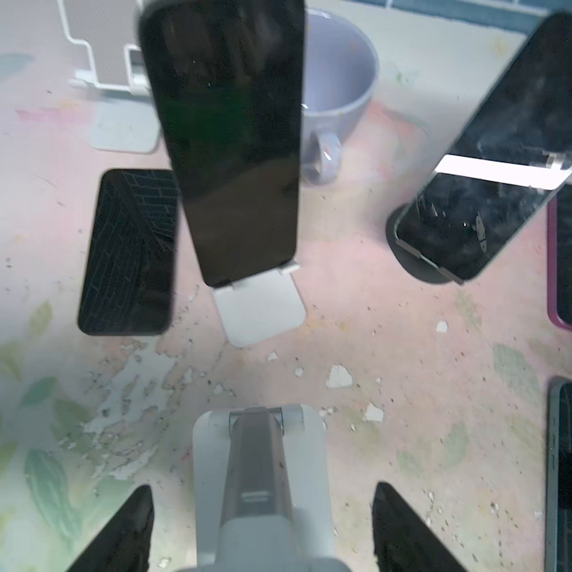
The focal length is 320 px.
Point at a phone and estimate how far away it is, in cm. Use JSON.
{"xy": [223, 52], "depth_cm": 13.5}
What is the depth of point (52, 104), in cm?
33.0
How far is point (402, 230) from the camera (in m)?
0.251
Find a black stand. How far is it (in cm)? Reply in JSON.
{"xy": [421, 272], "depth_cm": 28.8}
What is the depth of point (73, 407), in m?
0.237
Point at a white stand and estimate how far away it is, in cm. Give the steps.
Pixel: (261, 308)
Opposite edges: (222, 320), (298, 293)
Size in pixels = sqrt((298 - 222)^2 + (320 - 293)^2) = 81 px
True size ≈ 6.6 cm
Depth = focal length * true size / size in pixels = 320 * 6.6 / 81 = 26.1 cm
